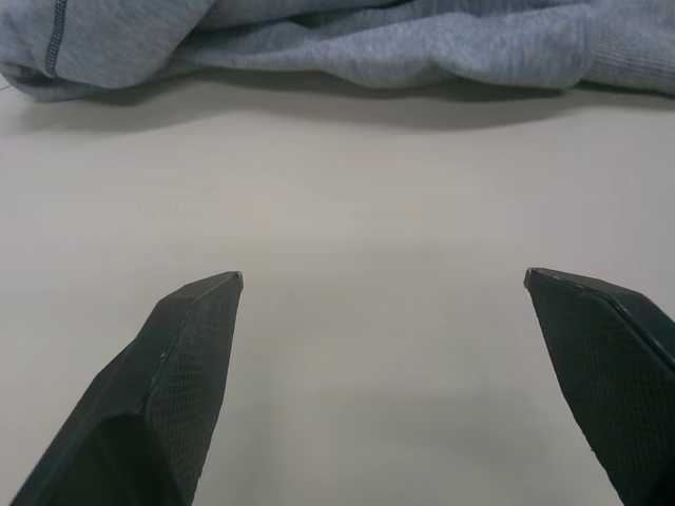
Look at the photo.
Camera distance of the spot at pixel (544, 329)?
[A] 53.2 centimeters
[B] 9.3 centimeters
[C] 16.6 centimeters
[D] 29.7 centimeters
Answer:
B
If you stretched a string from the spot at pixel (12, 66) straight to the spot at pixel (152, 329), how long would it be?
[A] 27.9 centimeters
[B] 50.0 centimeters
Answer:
A
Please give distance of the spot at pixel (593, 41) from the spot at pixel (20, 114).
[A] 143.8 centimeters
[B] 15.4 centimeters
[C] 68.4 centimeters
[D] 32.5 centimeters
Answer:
D
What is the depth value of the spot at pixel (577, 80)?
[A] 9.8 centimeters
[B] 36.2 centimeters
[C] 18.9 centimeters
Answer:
C
